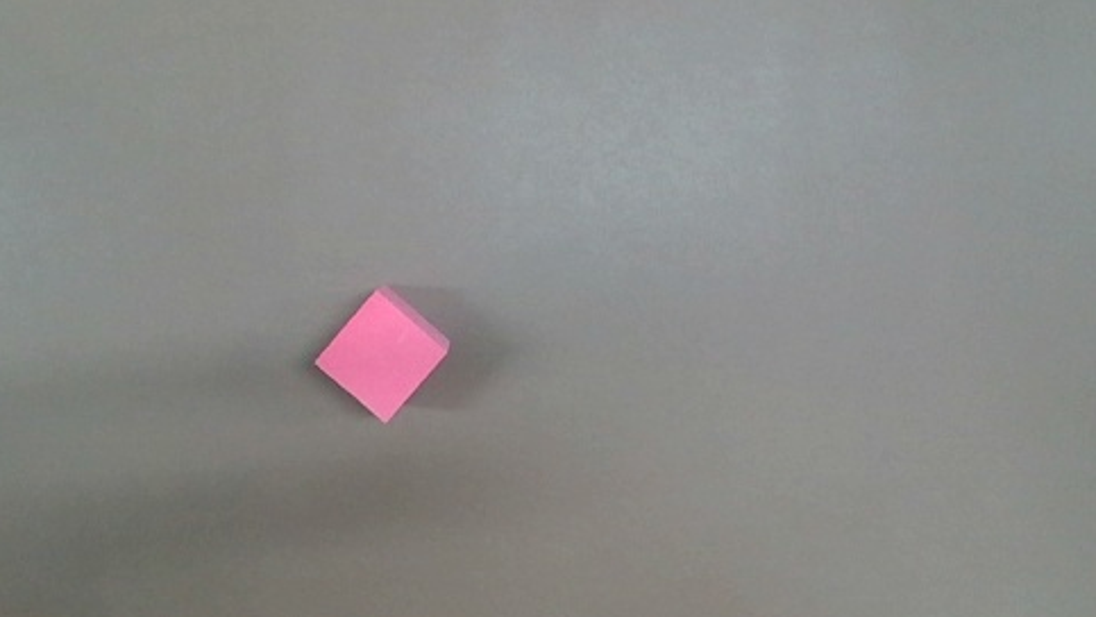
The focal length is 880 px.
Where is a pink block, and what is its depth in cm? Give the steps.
Position in the image: (389, 348)
Endpoints: (349, 393), (417, 314)
Size in pixels = sqrt((417 - 349)^2 + (393 - 314)^2) = 104 px
True size ≈ 6.5 cm
Depth = focal length * true size / size in pixels = 880 * 6.5 / 104 = 55.0 cm
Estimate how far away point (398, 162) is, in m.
0.591
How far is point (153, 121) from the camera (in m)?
0.579
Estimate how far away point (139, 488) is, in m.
0.606
